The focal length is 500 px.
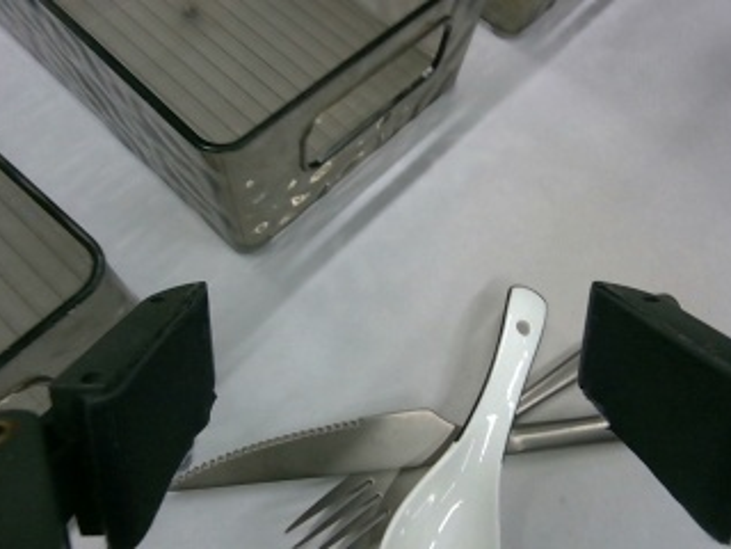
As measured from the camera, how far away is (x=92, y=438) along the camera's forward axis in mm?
62

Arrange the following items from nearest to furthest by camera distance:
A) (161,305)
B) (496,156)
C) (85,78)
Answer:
(161,305)
(85,78)
(496,156)

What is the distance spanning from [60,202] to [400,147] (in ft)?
0.518

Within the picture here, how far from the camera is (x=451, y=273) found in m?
0.221

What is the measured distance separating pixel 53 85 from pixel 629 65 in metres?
0.307

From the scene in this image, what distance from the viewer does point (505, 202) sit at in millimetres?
238

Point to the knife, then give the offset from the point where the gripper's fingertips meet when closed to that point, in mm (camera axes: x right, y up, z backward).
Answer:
(332,447), offset (-20, -55, -66)

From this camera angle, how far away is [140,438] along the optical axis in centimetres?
6.9

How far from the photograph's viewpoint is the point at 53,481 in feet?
0.177

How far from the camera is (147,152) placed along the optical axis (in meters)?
0.207

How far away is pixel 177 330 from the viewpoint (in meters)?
0.081

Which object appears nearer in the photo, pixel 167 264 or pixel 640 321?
pixel 640 321

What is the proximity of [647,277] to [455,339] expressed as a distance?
0.098m

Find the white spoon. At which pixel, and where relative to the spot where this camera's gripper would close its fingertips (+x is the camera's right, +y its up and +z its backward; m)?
[469,470], offset (0.029, -0.062, -0.063)

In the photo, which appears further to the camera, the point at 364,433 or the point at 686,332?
the point at 364,433

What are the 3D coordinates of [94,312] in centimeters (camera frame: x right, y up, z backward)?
(-7.4, -1.0, -13.4)

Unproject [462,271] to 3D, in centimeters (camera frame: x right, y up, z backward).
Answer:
(4.3, 0.1, -22.2)

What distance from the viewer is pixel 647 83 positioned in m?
0.277

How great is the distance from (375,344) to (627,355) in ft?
0.415
